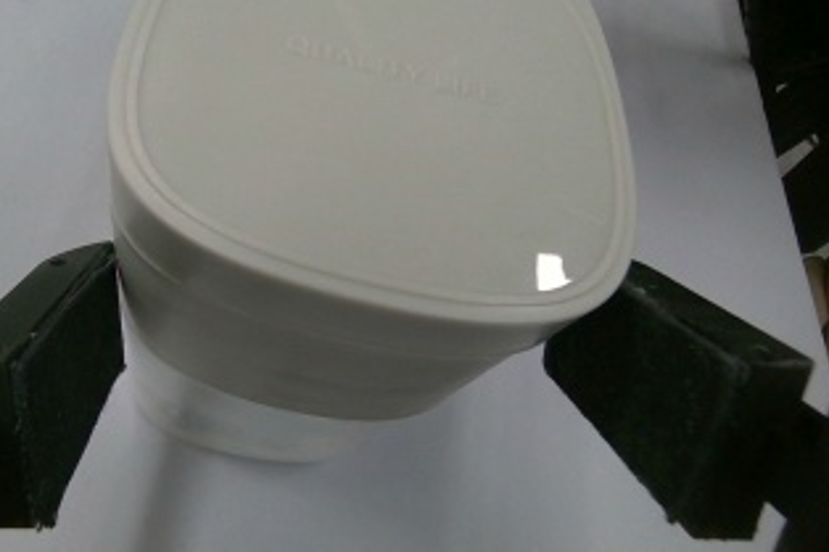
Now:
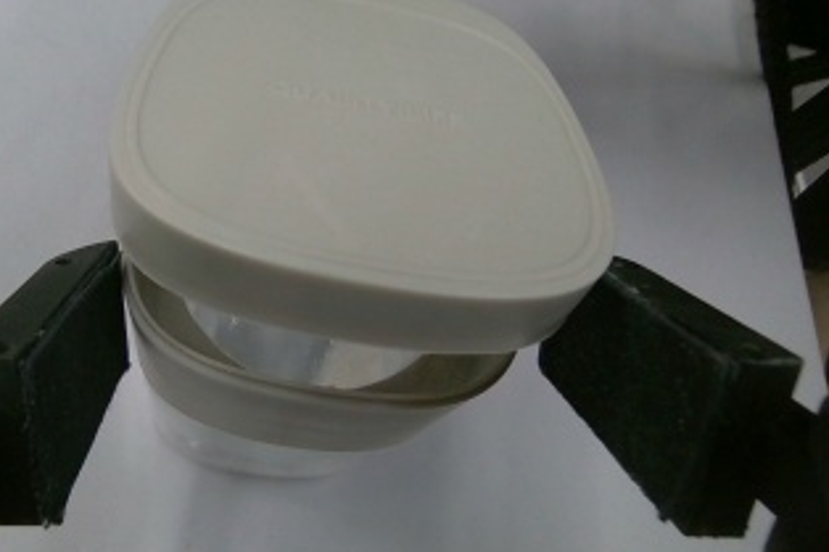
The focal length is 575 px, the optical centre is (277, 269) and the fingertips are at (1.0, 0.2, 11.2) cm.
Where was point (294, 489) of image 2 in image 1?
[284, 476]
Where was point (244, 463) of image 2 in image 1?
[231, 442]
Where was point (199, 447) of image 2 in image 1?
[180, 416]
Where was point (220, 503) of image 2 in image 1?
[204, 487]
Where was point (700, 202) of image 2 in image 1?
[697, 183]
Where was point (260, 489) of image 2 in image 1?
[247, 474]
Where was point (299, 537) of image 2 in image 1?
[290, 526]
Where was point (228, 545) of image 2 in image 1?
[214, 534]
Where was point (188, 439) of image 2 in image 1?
[170, 407]
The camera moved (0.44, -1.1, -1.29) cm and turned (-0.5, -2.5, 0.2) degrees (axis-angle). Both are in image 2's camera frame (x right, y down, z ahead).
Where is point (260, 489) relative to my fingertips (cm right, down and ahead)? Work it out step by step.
In image 1: (247, 474)
Lens distortion: small
Without the rotation = (247, 474) rotated by (0.5, 2.5, -0.2) degrees = (273, 468)
Parallax in y = 468 - 489 = -21 px
Pixels from centre = 468 - 269 = 199 px
Depth = (focal length * move down - pixels from centre * move ahead) / parallax = (575 * (-1.1) - 199 * (-1.29)) / (-21) = (-632.5 - (-256.71)) / (-21) = -375.79 / (-21) = 17.9 cm
Right of the camera = (x - centre x) * depth / focal length = (260 - 277) * 17.9 / 575 = -0.5 cm
Down from the camera = (y - centre y) * depth / focal length = (489 - 269) * 17.9 / 575 = 6.8 cm
Offset = (right, down, depth) - fingertips = (-0.5, 6.8, 17.9) - (1.0, 0.2, 11.2) = (-1.5, 6.6, 6.7) cm
Is that point where the fingertips would close? no
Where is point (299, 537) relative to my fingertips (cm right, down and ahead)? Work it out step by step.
In image 1: (290, 526)
Lens distortion: small
Without the rotation = (290, 526) rotated by (0.5, 2.5, -0.2) degrees = (316, 520)
Parallax in x = 316 - 299 = 17 px
Pixels from centre = 316 - 277 = 39 px
Depth = (focal length * move right - pixels from centre * move ahead) / parallax = (575 * 0.44 - 39 * (-1.29)) / 17 = (253 - (-50.31)) / 17 = 303.31 / 17 = 17.8 cm
Right of the camera = (x - centre x) * depth / focal length = (299 - 277) * 17.8 / 575 = 0.7 cm
Down from the camera = (y - centre y) * depth / focal length = (537 - 269) * 17.8 / 575 = 8.3 cm
Offset = (right, down, depth) - fingertips = (0.7, 8.3, 17.8) - (1.0, 0.2, 11.2) = (-0.3, 8.1, 6.6) cm
Is that point where the fingertips would close? no
